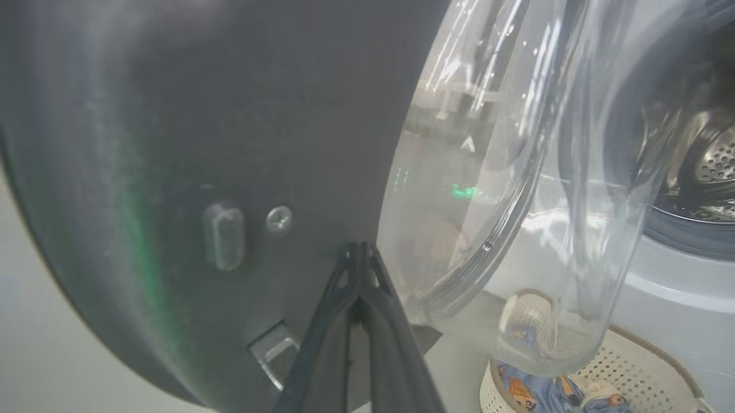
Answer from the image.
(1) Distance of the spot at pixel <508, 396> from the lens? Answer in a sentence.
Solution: The range from the camera to the spot at pixel <508, 396> is 42.8 cm.
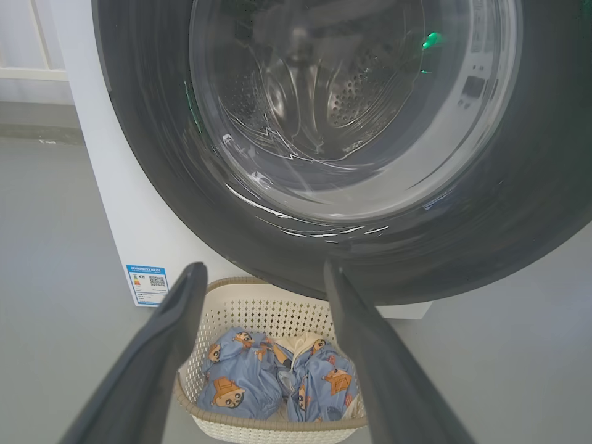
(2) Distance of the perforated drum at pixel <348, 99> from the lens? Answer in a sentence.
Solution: The range from the camera to the perforated drum at pixel <348, 99> is 41.3 cm.
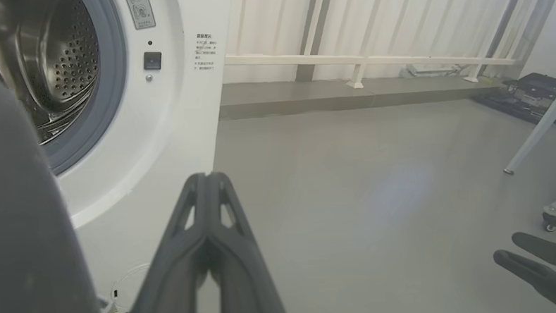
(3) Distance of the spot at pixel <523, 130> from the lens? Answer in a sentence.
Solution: The range from the camera to the spot at pixel <523, 130> is 188.4 cm.
